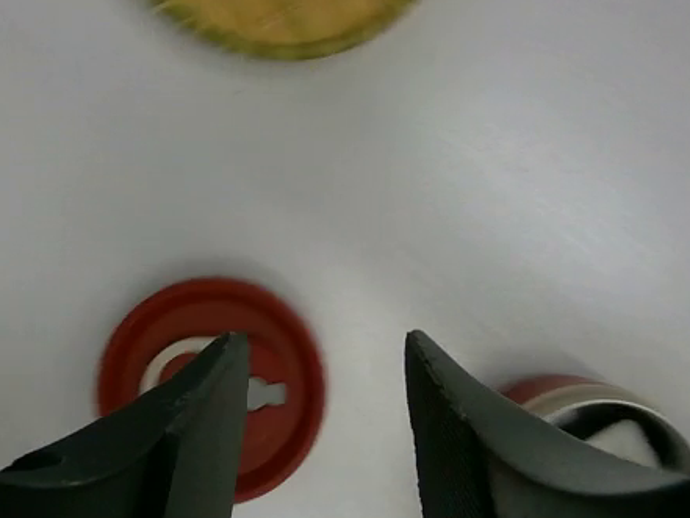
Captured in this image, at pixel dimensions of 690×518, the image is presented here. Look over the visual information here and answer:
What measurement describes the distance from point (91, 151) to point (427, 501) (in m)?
0.259

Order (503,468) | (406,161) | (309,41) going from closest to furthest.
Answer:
(503,468), (309,41), (406,161)

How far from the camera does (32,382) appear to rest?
0.995 feet

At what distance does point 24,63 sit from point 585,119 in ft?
0.979

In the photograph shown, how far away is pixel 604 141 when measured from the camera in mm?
343

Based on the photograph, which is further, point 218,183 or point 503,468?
point 218,183

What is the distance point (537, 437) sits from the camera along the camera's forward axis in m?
0.083

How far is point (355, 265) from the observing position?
32.5 cm

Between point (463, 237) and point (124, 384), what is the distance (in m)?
0.194

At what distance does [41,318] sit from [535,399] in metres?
0.253

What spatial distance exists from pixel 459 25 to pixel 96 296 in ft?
0.782

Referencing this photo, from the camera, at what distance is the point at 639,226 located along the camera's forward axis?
1.136 feet

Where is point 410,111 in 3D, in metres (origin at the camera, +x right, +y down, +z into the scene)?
(0.035, -0.078, 0.328)

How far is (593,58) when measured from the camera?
341 millimetres

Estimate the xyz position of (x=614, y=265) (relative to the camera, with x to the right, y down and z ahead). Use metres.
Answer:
(0.149, 0.004, 0.345)

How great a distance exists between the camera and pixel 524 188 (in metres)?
0.337

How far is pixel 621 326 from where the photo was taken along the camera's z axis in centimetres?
34.6

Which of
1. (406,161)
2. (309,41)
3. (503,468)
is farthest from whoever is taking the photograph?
(406,161)

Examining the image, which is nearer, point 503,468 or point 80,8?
point 503,468

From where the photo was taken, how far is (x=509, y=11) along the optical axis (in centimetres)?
33.5

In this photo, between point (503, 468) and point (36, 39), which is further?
point (36, 39)

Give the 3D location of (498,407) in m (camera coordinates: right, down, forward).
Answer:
(0.024, 0.023, 0.096)

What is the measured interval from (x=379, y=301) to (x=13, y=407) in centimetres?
19.7
